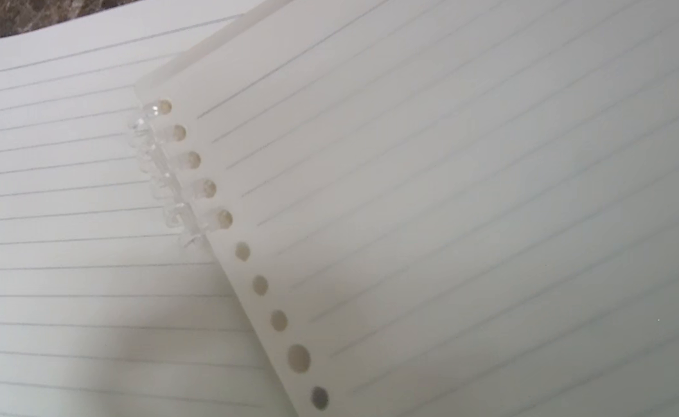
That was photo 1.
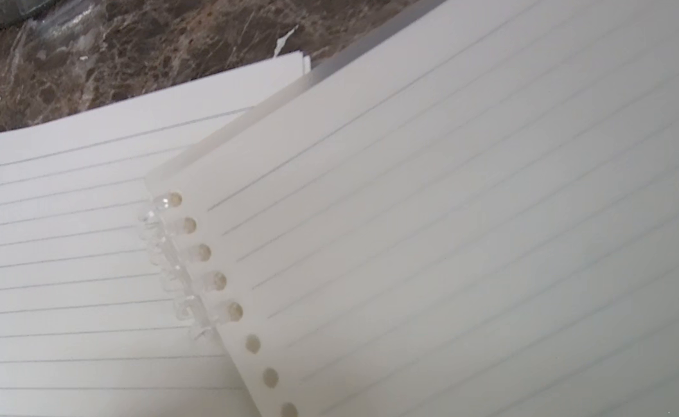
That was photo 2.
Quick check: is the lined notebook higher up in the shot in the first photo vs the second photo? yes
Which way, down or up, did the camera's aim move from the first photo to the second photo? up
